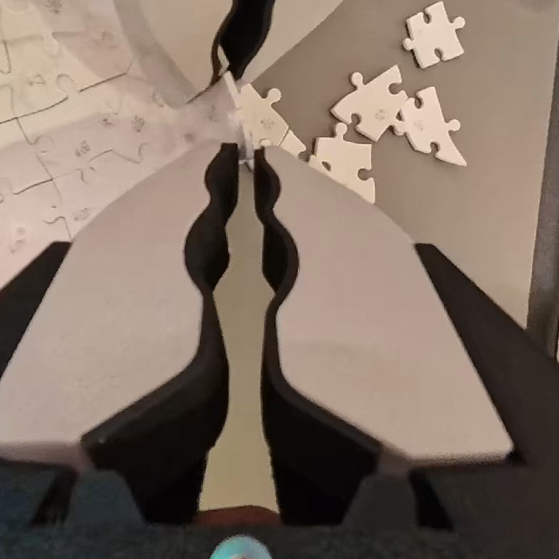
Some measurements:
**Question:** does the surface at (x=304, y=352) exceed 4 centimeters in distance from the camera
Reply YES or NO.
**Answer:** YES

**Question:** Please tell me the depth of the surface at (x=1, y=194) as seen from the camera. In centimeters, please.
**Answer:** Close to 16.2 centimeters.

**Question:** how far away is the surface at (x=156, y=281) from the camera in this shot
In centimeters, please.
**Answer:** 8.6 centimeters or so.

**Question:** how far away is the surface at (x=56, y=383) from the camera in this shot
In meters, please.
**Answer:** The surface at (x=56, y=383) sits about 0.071 meters away.

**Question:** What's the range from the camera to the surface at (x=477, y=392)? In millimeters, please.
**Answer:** 75 millimeters.

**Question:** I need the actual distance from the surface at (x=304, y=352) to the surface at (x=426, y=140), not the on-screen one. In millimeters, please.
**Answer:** Roughly 202 millimeters.

